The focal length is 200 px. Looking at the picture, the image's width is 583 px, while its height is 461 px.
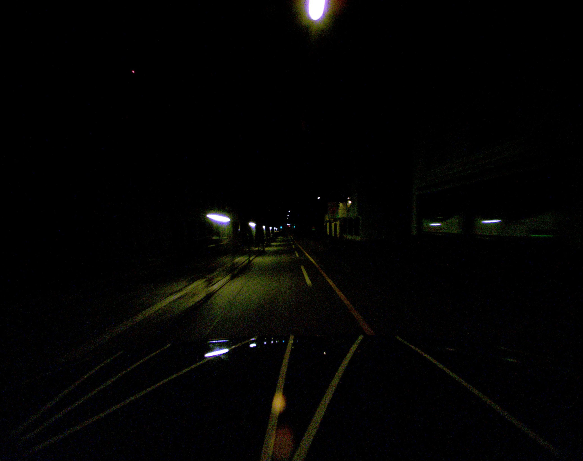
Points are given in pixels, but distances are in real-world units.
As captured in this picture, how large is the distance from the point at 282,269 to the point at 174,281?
158 inches

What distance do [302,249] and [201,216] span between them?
61.8 feet

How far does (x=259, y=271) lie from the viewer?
8638 mm

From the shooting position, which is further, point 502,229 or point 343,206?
point 343,206

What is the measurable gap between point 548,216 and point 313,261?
8.49 metres

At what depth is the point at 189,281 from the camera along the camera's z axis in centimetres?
709

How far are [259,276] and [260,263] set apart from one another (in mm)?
2985

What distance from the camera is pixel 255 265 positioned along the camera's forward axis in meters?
10.1

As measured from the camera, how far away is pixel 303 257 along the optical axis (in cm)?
1226

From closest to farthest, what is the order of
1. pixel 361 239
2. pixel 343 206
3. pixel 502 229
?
pixel 502 229
pixel 361 239
pixel 343 206

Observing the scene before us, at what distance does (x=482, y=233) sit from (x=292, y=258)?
882cm

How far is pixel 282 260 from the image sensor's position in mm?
11168

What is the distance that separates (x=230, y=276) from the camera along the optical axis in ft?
25.0

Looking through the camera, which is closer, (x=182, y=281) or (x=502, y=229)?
(x=182, y=281)

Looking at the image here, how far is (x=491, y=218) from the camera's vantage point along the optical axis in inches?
334

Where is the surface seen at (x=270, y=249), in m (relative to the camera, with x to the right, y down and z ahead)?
(-1.91, 1.48, 17.91)

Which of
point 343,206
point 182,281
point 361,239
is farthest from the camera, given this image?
point 343,206

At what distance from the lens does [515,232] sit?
750 cm

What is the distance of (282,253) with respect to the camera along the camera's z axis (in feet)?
49.0

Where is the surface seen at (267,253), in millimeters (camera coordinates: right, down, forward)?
(-1897, 1523, 15228)

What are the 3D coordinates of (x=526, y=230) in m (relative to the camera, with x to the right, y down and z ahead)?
(8.19, -0.09, 7.18)

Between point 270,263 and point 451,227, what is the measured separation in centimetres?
941
